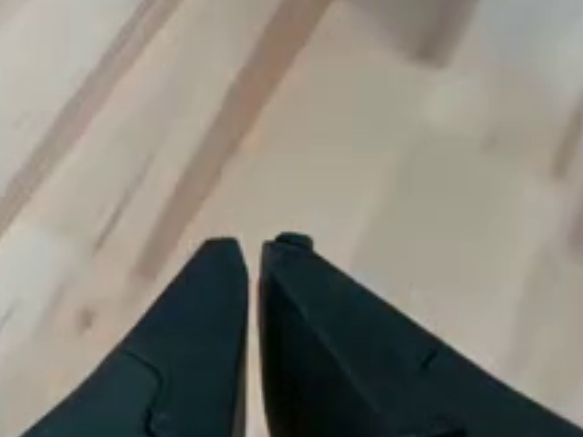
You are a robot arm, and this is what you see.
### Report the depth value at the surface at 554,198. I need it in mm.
Approximately 266 millimetres

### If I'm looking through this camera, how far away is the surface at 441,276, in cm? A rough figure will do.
Approximately 25 centimetres

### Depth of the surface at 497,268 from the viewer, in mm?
Approximately 252 millimetres

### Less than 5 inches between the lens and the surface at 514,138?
No

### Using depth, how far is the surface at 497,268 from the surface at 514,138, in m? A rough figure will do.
Approximately 0.05 metres

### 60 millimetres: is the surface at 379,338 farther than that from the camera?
Yes

